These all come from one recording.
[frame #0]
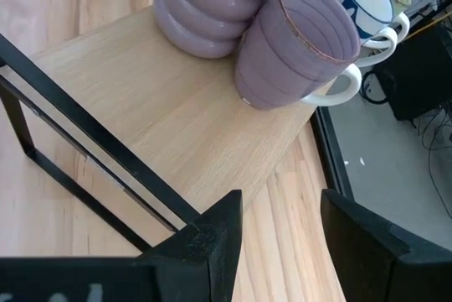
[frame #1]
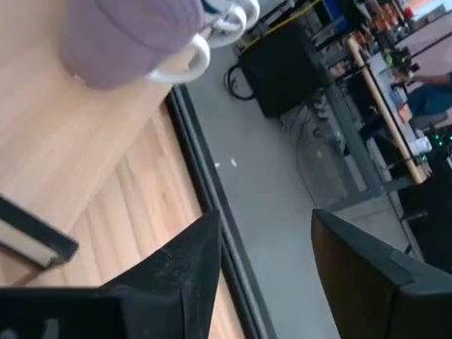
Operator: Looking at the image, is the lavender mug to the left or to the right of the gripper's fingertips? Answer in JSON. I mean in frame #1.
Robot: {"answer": "left"}
